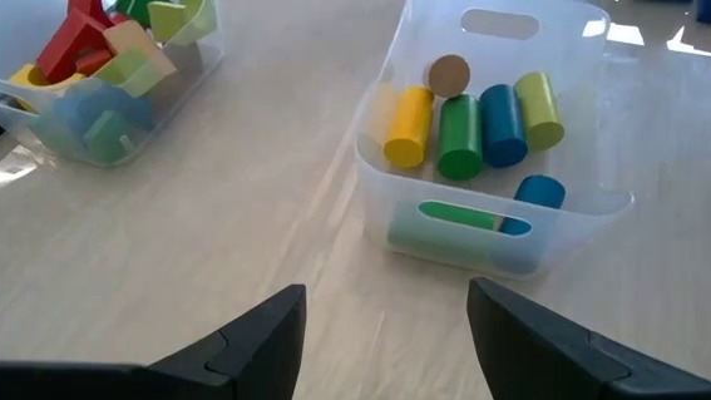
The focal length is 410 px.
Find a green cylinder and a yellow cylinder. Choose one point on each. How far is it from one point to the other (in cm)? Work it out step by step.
Green cylinder: pixel (459, 131), depth ≈ 28.1 cm
Yellow cylinder: pixel (405, 144), depth ≈ 28.5 cm
Gap in the image plane ≈ 3.8 cm
Depth gap = 28.5 - 28.1 = 0.4 cm
Straight-line distance = √(gap in the image plane² + depth gap²) = √(3.8² + 0.4²) = 3.8 cm
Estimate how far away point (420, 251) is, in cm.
25.4
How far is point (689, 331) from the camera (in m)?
0.233
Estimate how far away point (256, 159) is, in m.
0.317
